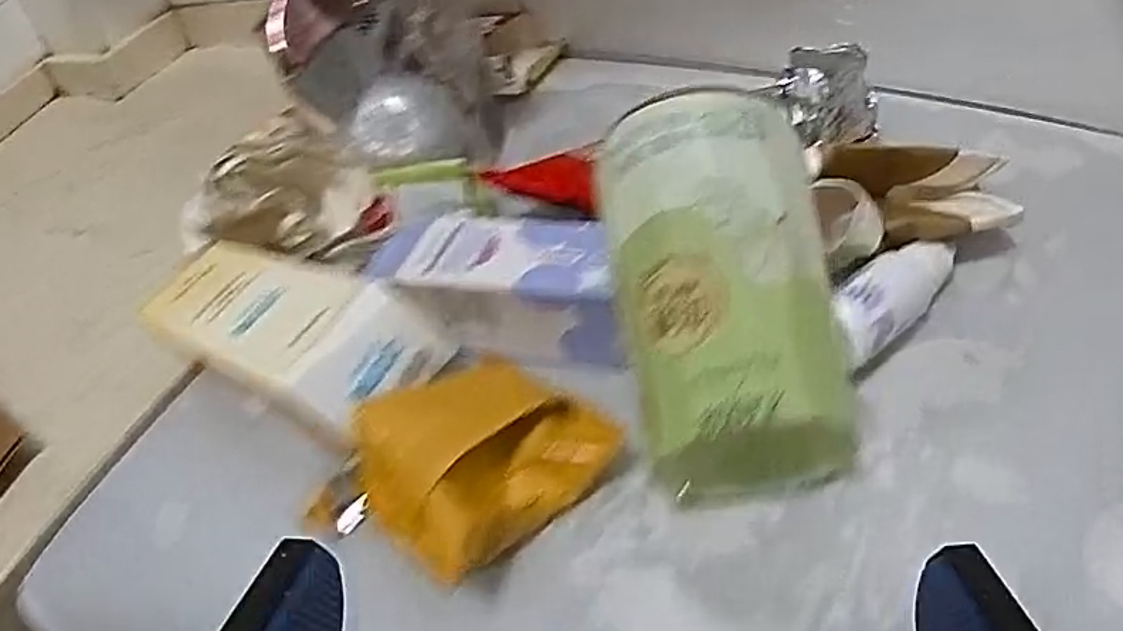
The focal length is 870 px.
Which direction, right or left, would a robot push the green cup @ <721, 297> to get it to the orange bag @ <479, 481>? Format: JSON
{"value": "left"}
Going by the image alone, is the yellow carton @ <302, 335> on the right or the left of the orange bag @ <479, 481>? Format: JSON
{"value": "left"}
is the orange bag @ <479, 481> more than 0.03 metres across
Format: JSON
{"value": true}
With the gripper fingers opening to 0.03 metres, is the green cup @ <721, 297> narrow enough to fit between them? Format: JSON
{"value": false}
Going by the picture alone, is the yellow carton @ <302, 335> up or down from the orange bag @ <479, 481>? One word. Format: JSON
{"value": "up"}
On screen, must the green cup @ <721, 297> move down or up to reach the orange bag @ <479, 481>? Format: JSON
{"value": "down"}
